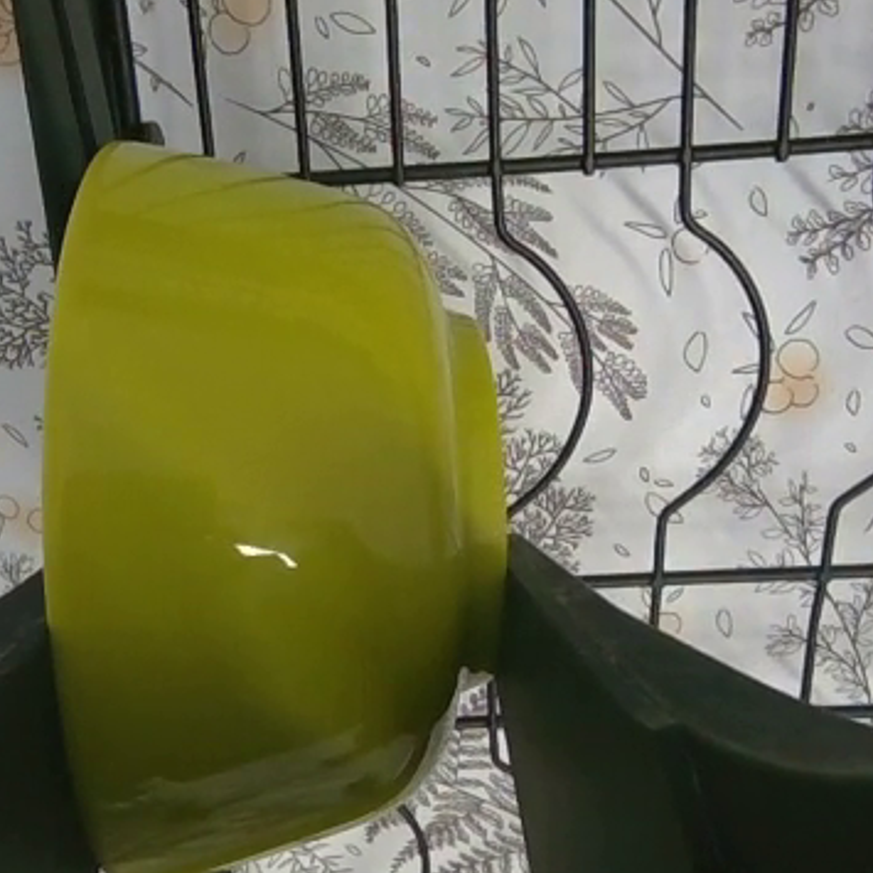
The distance from the camera to the lime-yellow bowl is 104 millimetres.
At its longest, the lime-yellow bowl measures roughly 86 millimetres.
